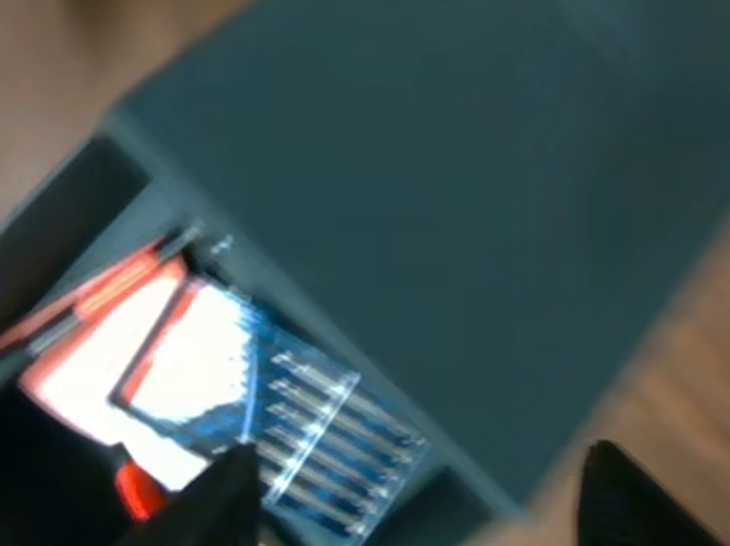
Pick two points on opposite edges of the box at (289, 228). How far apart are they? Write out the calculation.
Actual span ≈ 19.1 cm
Opposite edges: (131, 96), (559, 453)
Span in pixels = sqrt((559 - 131)^2 + (453 - 96)^2) = 557 px
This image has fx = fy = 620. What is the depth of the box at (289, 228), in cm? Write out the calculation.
Depth = focal length * actual span / span in pixels = 620 * 19.1 / 557 = 21.3 cm
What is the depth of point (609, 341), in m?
0.237
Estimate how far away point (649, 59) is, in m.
0.266
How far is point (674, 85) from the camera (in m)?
0.268
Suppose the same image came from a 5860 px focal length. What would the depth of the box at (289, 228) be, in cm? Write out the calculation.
Depth = focal length * actual span / span in pixels = 5860 * 19.1 / 557 = 200.9 cm
